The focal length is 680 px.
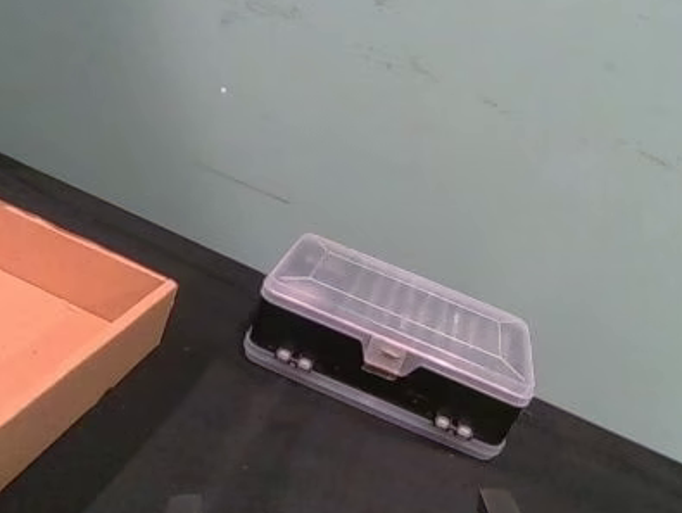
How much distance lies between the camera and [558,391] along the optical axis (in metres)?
0.734

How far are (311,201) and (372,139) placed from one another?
0.313 ft

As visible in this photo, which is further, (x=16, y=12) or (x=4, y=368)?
(x=16, y=12)

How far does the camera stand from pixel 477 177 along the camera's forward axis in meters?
0.684

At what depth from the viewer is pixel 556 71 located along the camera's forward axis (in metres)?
0.634

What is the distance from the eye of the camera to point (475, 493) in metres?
0.349

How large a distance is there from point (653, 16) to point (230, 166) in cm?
42.8

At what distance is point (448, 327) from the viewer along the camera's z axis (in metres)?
0.393

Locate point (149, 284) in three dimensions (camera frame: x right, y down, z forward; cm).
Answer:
(-10.1, 1.5, 35.0)

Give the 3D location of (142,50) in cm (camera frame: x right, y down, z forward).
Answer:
(-21.8, -22.5, 73.6)

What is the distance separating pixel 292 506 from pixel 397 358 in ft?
0.328

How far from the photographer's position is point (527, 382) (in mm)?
368

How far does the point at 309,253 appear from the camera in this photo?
1.359 feet

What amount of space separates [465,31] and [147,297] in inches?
17.47

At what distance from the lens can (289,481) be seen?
0.308 m

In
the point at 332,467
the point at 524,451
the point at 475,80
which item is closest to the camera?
the point at 332,467

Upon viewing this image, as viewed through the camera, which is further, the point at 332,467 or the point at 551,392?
the point at 551,392

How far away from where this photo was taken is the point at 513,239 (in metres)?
0.694

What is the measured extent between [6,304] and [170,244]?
0.455 feet

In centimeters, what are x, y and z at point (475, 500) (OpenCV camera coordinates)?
(6.7, 12.2, 34.3)

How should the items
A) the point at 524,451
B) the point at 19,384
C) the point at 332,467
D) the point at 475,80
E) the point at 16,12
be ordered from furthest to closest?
the point at 16,12
the point at 475,80
the point at 524,451
the point at 332,467
the point at 19,384

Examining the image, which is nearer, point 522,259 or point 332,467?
point 332,467

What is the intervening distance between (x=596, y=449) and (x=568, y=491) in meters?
0.059
